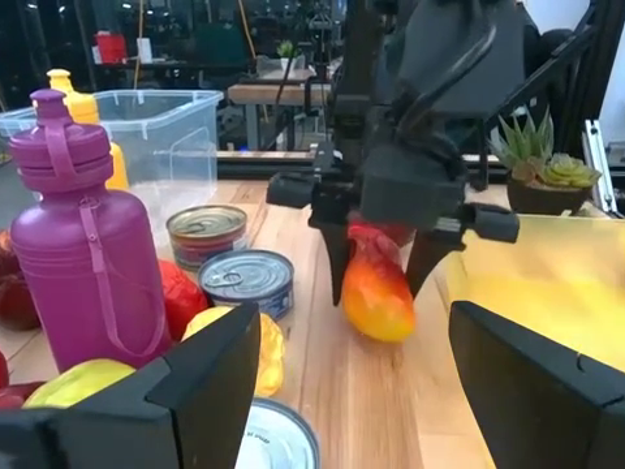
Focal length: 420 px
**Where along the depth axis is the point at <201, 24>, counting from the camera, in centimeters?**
354.5

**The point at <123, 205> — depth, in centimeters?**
24.4

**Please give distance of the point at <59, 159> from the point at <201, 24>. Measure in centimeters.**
383.7

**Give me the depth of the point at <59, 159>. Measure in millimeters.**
210

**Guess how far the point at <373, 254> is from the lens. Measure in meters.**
0.327

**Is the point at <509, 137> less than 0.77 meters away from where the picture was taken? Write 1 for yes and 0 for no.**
1

